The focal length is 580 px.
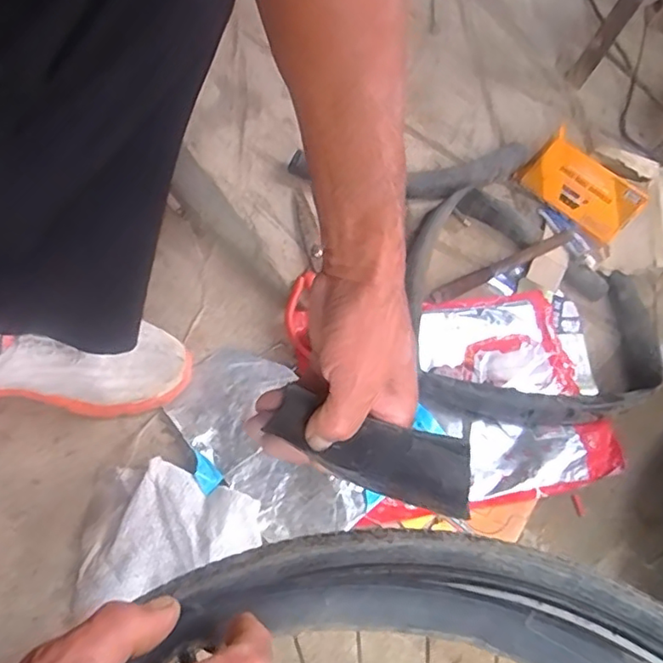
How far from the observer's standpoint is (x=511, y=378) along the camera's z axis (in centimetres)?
64.7

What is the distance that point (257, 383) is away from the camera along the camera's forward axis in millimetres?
587

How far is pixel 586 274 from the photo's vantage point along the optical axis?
0.728m

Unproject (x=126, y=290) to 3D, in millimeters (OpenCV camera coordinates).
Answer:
(-152, -30, 429)

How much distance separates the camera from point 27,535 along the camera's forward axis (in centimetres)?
48.8

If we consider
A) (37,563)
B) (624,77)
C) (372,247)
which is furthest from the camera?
(624,77)

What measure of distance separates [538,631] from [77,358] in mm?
406

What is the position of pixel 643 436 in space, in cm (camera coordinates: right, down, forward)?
(35.8, 12.0, 66.6)

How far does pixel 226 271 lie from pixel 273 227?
0.074 m

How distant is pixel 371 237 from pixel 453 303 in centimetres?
36.0

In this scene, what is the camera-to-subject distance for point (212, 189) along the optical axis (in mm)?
657

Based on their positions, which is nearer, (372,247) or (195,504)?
(372,247)

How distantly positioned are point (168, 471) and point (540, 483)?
1.191ft

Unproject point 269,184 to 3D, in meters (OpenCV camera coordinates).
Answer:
(-0.071, -0.168, 0.666)

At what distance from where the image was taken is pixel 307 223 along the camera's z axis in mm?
657

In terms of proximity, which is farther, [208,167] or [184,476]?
[208,167]

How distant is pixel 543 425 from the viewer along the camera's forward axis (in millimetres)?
626

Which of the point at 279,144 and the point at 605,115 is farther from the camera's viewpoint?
the point at 605,115

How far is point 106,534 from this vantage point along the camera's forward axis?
0.494 m

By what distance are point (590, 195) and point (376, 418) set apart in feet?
1.752

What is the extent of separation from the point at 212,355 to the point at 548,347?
38.0cm

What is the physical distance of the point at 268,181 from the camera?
2.188ft

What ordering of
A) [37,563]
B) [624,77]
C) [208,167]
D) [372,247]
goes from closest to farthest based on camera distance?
[372,247]
[37,563]
[208,167]
[624,77]
